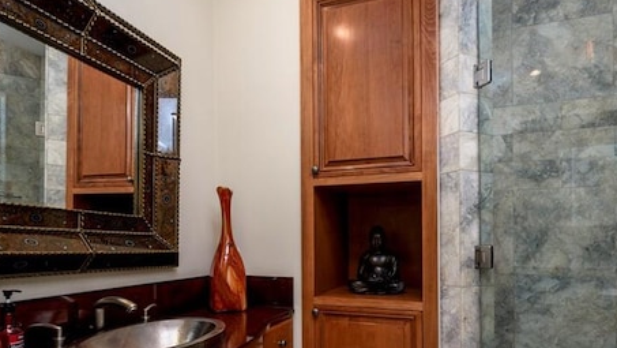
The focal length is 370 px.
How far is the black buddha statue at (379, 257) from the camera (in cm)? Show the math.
Endpoints: (377, 225), (377, 294)
Real span ≈ 31.5 cm
Span in pixels = 294 - 225 = 69 px
Depth = focal length × real span / span in pixels = 370 × 31.5 / 69 = 168.9 cm
